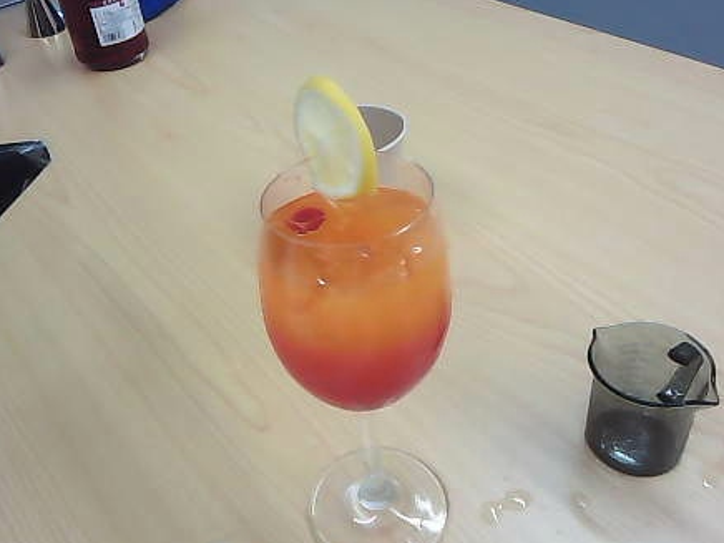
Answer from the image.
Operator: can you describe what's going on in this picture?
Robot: a stemmed glass holding an orange and red drink sits on a light wooden table, garnished with a round yellow citrus slice. a small dark see-through measuring cup is to the right with a few drops of liquid near it. behind are a paper cup and a dark red bottle or jar with a white label.
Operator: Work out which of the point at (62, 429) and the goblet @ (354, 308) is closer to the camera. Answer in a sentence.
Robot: From the camera's viewpoint, the closer of the point at (62, 429) and the goblet @ (354, 308) is the goblet @ (354, 308).
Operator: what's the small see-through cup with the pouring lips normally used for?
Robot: measuring and pouring liquids
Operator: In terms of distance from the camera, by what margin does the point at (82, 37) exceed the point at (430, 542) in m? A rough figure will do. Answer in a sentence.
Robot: With the point at (430, 542) set to zero depth, the point at (82, 37) sits at 0.47 m.
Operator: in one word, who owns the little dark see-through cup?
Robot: unknown
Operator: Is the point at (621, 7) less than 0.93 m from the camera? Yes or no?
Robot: no
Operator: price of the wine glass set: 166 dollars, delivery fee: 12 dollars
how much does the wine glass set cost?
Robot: 166 dollars
